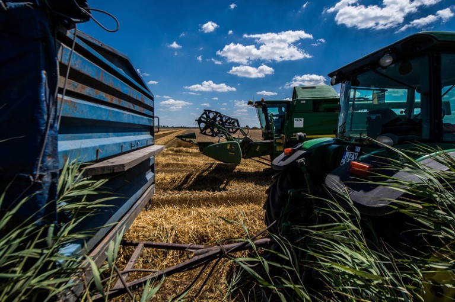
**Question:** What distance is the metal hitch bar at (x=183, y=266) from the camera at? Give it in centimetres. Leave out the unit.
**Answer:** 244.8

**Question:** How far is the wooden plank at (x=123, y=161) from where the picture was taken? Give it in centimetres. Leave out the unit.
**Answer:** 272.1

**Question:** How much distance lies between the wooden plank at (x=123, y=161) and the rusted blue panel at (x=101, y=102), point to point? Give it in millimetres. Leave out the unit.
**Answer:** 673

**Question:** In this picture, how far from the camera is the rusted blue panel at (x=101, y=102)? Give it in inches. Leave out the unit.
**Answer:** 110.8

